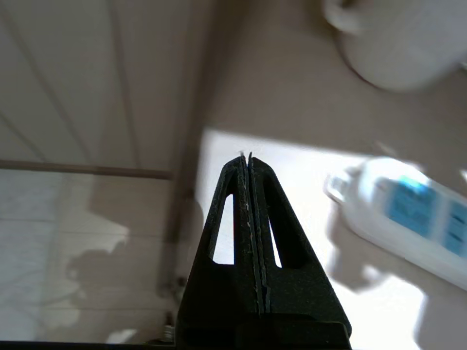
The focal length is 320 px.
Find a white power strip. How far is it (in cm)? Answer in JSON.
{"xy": [403, 210], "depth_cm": 20.2}
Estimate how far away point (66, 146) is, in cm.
68.9
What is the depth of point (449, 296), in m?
0.23
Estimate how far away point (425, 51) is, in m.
0.22
